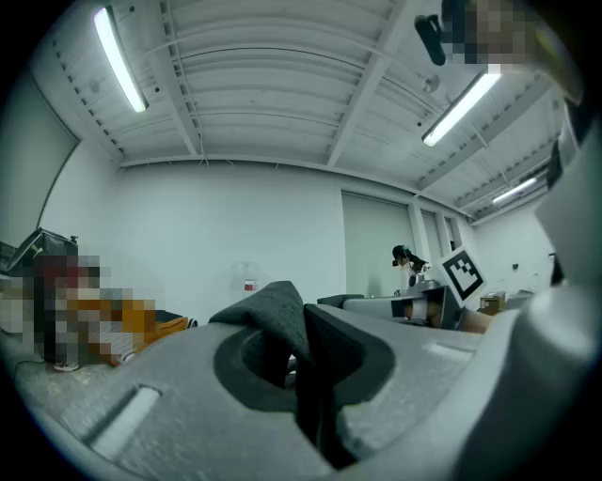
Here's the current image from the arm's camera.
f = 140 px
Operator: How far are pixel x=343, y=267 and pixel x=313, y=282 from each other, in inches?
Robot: About 16.8 in apart.
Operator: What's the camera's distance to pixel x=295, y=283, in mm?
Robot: I'd estimate 1534 mm.
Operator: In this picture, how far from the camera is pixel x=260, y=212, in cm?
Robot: About 170.0 cm from the camera.
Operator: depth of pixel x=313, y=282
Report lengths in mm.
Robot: Close to 1572 mm.
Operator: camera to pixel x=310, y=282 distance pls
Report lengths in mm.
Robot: Depth: 1568 mm.
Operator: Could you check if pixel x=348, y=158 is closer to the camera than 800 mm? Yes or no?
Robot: No
